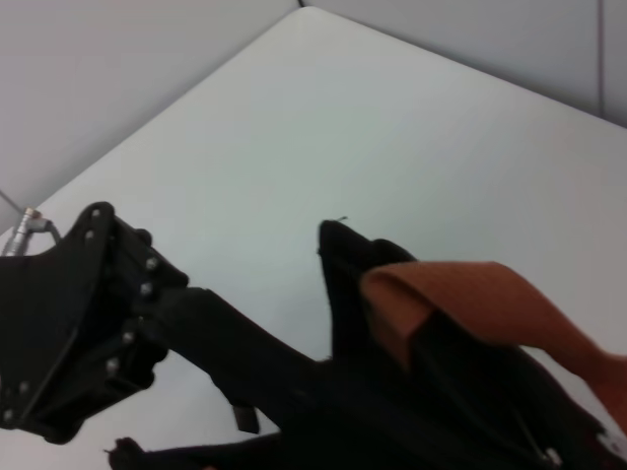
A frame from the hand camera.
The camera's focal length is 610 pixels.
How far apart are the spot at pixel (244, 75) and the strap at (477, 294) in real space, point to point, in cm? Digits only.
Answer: 56.8
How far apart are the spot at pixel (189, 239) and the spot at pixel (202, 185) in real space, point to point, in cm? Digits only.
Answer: 6.6
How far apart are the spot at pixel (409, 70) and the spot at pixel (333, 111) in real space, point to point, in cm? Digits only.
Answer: 8.4
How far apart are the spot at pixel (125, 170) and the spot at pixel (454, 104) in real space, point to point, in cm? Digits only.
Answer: 34.8
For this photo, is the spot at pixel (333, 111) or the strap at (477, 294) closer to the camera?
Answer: strap at (477, 294)
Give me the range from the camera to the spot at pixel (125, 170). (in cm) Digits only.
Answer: 66.0
